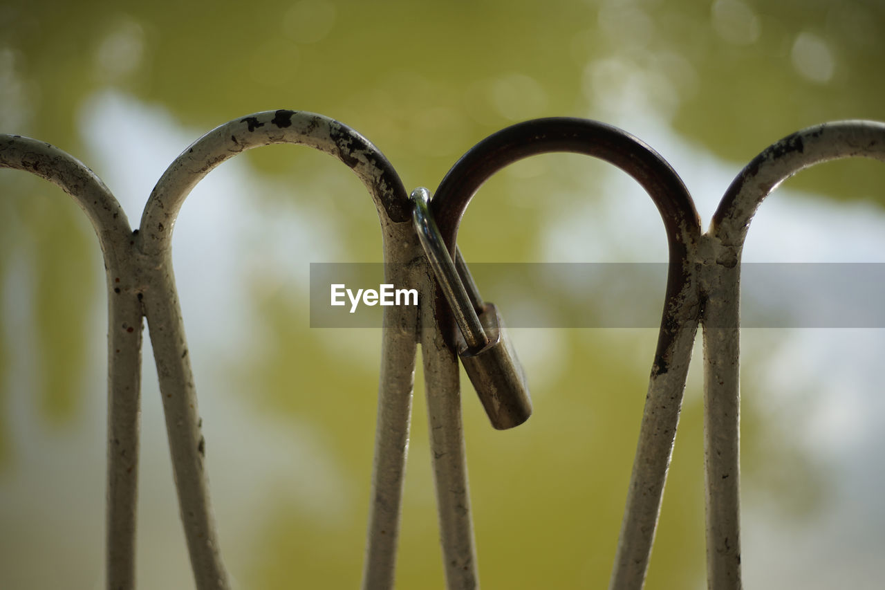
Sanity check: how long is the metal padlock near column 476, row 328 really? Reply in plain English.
I'd guess 81 mm.
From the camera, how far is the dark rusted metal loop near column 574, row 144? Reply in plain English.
Somewhere near 259 mm.
